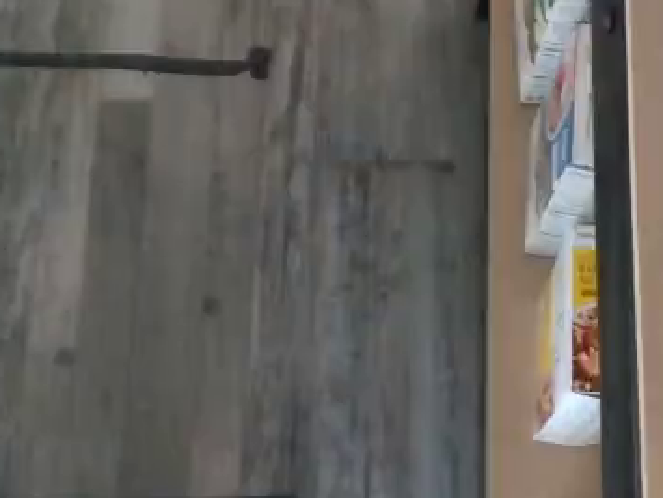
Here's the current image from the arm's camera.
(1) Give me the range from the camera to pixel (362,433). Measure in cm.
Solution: 106.6cm
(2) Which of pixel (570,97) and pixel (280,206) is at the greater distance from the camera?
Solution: pixel (280,206)
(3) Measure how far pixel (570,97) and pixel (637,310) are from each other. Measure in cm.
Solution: 55.8cm
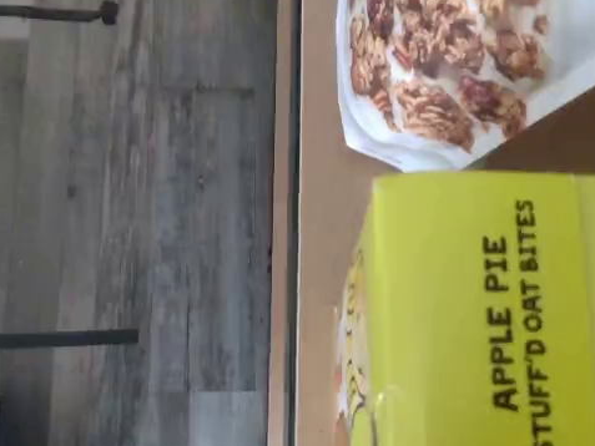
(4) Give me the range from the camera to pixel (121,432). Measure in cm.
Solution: 94.5cm
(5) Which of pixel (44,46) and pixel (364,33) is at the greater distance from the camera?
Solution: pixel (44,46)
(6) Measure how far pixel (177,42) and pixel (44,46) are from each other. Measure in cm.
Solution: 18.5cm
